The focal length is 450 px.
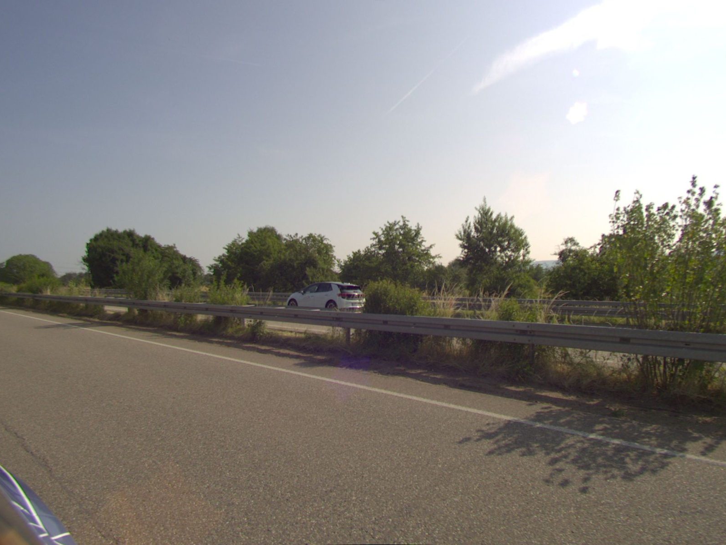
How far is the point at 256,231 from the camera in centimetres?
5634

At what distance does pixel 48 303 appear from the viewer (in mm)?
25489

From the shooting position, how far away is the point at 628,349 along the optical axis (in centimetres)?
542

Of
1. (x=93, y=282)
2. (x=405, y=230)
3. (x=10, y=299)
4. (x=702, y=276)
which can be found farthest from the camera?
(x=93, y=282)

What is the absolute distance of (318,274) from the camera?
42.1 metres

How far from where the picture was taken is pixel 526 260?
1560 inches

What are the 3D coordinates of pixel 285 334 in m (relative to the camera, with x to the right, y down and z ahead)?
(-1.86, 1.45, 11.02)

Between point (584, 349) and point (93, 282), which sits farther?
point (93, 282)

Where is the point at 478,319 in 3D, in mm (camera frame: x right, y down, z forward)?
(1819, 709, 7038)

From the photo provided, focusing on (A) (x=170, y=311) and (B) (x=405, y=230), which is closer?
(A) (x=170, y=311)

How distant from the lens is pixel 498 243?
39010 mm

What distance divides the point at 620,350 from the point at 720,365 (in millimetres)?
1021

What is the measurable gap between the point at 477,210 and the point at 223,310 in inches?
1342

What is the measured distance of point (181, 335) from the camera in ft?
41.9

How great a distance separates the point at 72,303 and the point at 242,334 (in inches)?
568

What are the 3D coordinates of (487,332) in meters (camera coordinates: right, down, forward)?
(1.89, 0.88, 6.78)

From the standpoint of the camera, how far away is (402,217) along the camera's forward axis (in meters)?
39.6

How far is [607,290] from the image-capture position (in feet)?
85.8

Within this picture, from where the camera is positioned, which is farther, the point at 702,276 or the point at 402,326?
the point at 402,326

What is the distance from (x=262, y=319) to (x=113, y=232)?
77.5 meters

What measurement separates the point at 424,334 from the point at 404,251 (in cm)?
3012

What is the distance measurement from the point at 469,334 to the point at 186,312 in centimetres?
953

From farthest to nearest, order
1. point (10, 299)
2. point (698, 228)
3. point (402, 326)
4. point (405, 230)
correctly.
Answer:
1. point (405, 230)
2. point (10, 299)
3. point (402, 326)
4. point (698, 228)
